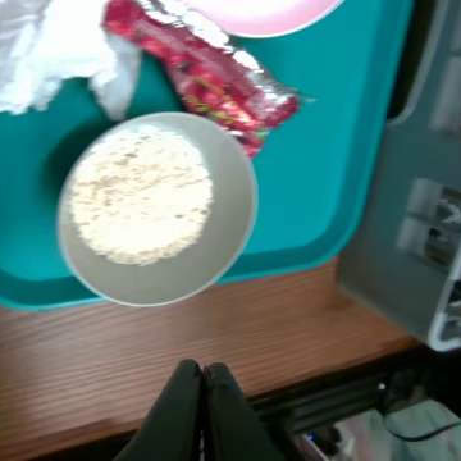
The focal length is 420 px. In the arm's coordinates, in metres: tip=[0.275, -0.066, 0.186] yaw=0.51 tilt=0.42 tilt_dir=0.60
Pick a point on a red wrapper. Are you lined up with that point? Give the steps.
Red wrapper: at (229, 90)
Where the gripper would land: (79, 176)
Gap right in the image ≈ 0.092 m
Gap up in the image ≈ 0.046 m
Image right, in the arm's axes = (cos(yaw), sin(yaw)) = (cos(0.51), sin(0.51)) = (0.873, 0.488)
Image up, in the arm's axes = (-sin(yaw), cos(yaw)) = (-0.488, 0.873)
Move = gap right × image right + gap up × image up = 0.092 × (0.873, 0.488) + 0.046 × (-0.488, 0.873) = (0.058, 0.085) m
New position = tip + move = (0.275, -0.066) + (0.058, 0.085) = (0.333, 0.019) m
Distance to move = √(0.058² + 0.085²) = 0.103 m
Lined up (within 0.02 m)? 0.103 ≥ 0.02, so no
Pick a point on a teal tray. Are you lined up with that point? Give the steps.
Teal tray: at (4, 154)
Where the gripper would land: (79, 176)
Gap right in the image ≈ -0.038 m
Gap up in the image ≈ 0.013 m
Image right, in the arm's axes = (cos(yaw), sin(yaw)) = (cos(0.51), sin(0.51)) = (0.873, 0.488)
Image up, in the arm's axes = (-sin(yaw), cos(yaw)) = (-0.488, 0.873)
Move = gap right × image right + gap up × image up = -0.038 × (0.873, 0.488) + 0.013 × (-0.488, 0.873) = (-0.040, -0.007) m
New position = tip + move = (0.275, -0.066) + (-0.040, -0.007) = (0.235, -0.073) m
Distance to move = √((-0.040)² + (-0.007)²) = 0.041 m
Lined up (within 0.02 m)? 0.041 ≥ 0.02, so no
